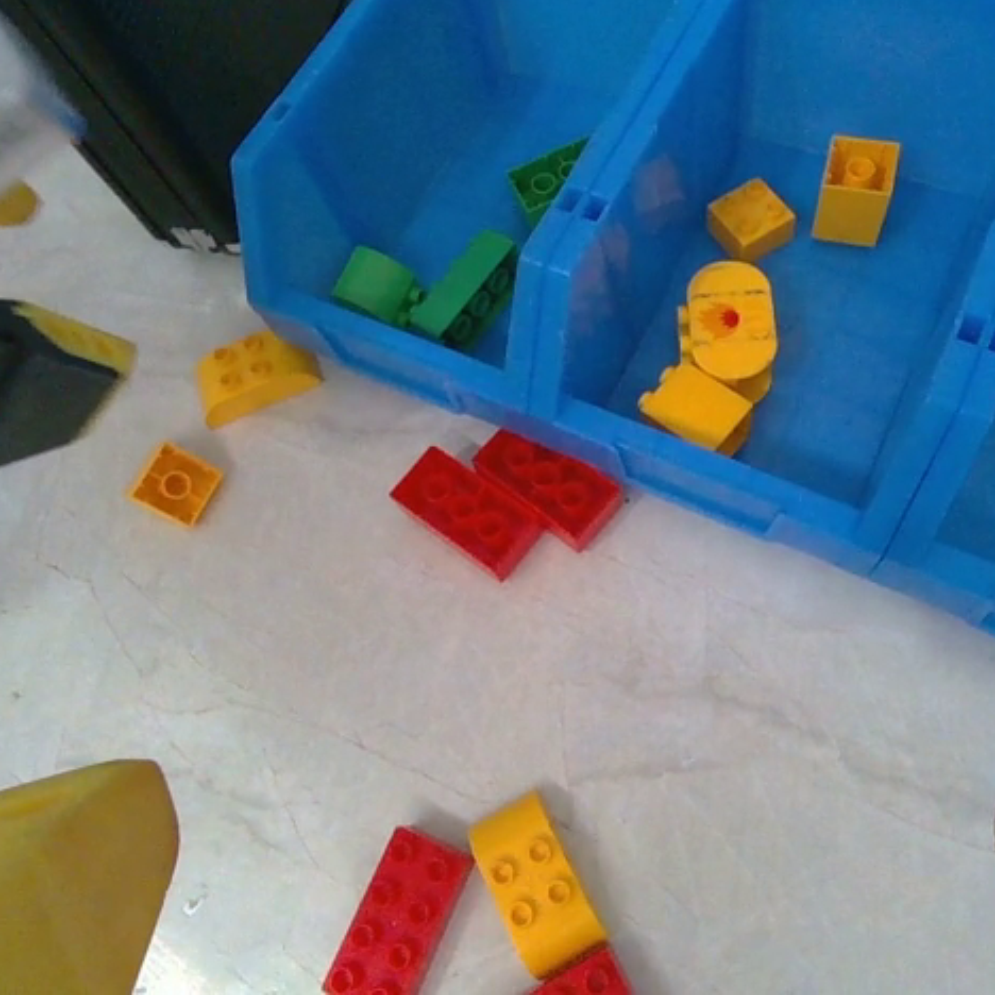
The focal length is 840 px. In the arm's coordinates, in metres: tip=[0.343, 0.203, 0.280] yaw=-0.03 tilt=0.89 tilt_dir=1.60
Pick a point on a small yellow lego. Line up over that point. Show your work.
Small yellow lego: at (753, 224)
Spot straight below the gripper: (636, 850)
Gap right in the image ≈ 0.071 m
Gap up in the image ≈ 0.284 m
Image right, in the arm's axes = (cos(yaw), sin(yaw)) = (cos(-0.03), sin(-0.03)) = (1.000, -0.030)
Image up, in the arm's axes = (-sin(yaw), cos(yaw)) = (0.030, 1.000)
Move = gap right × image right + gap up × image up = 0.071 × (1.000, -0.030) + 0.284 × (0.030, 1.000) = (0.080, 0.282) m
Goal = tip + move = (0.343, 0.203) + (0.080, 0.282) = (0.423, 0.485) m
Distance to move = √(0.080² + 0.282²) = 0.293 m
Lined up to begin with (within 0.02 m)? 0.293 ≥ 0.02, so no
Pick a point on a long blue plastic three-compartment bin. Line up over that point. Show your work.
Long blue plastic three-compartment bin: at (936, 368)
Spot straight below the gripper: (636, 850)
Gap right in the image ≈ 0.108 m
Gap up in the image ≈ 0.143 m
Image right, in the arm's axes = (cos(yaw), sin(yaw)) = (cos(-0.03), sin(-0.03)) = (1.000, -0.030)
Image up, in the arm's axes = (-sin(yaw), cos(yaw)) = (0.030, 1.000)
Move = gap right × image right + gap up × image up = 0.108 × (1.000, -0.030) + 0.143 × (0.030, 1.000) = (0.112, 0.140) m
Goal = tip + move = (0.343, 0.203) + (0.112, 0.140) = (0.455, 0.343) m
Distance to move = √(0.112² + 0.140²) = 0.179 m
Lined up to begin with (within 0.02 m)? 0.179 ≥ 0.02, so no
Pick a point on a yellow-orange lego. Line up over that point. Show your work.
Yellow-orange lego: at (256, 373)
Spot straight below the gripper: (636, 850)
Gap right in the image ≈ -0.182 m
Gap up in the image ≈ 0.223 m
Image right, in the arm's axes = (cos(yaw), sin(yaw)) = (cos(-0.03), sin(-0.03)) = (1.000, -0.030)
Image up, in the arm's axes = (-sin(yaw), cos(yaw)) = (0.030, 1.000)
Move = gap right × image right + gap up × image up = -0.182 × (1.000, -0.030) + 0.223 × (0.030, 1.000) = (-0.175, 0.228) m
Goal = tip + move = (0.343, 0.203) + (-0.175, 0.228) = (0.168, 0.431) m
Distance to move = √((-0.175)² + 0.228²) = 0.287 m
Lined up to begin with (within 0.02 m)? 0.287 ≥ 0.02, so no
